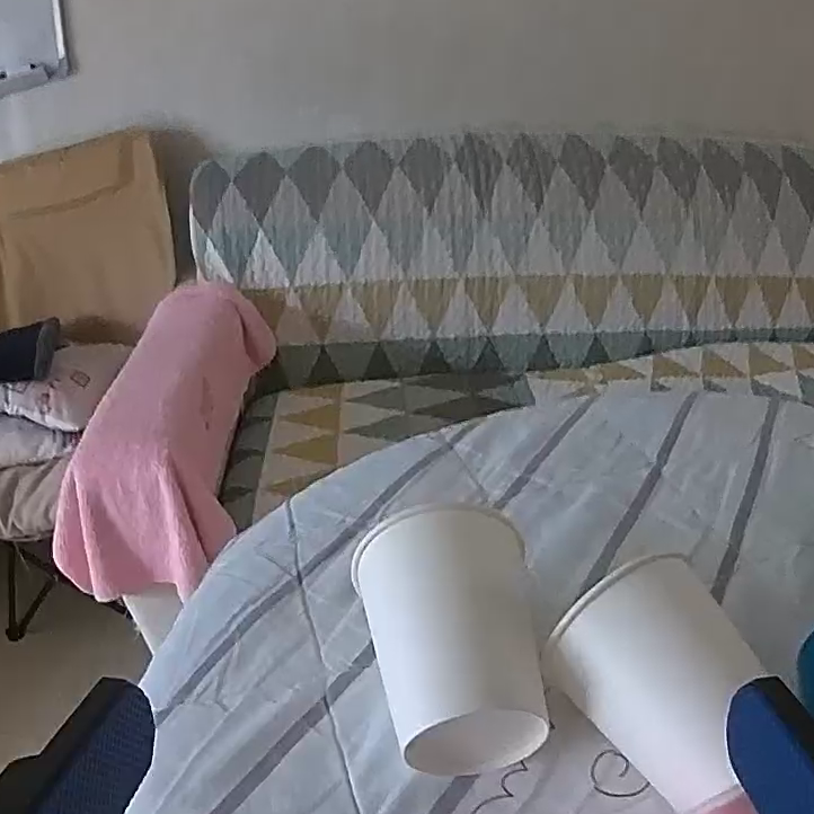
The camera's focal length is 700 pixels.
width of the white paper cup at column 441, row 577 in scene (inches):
2
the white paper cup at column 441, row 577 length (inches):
4
